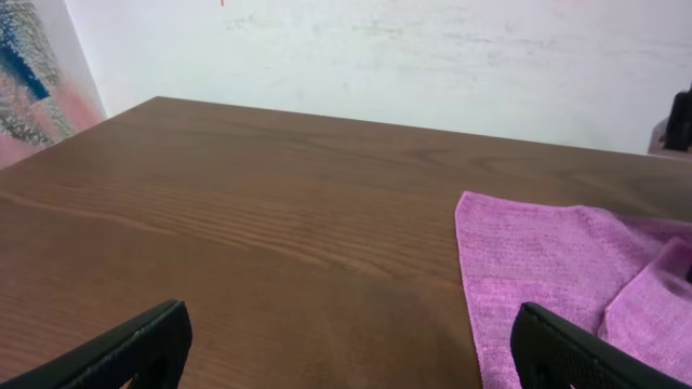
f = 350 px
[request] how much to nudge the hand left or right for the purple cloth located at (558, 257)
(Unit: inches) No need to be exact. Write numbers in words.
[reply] Right eight inches.
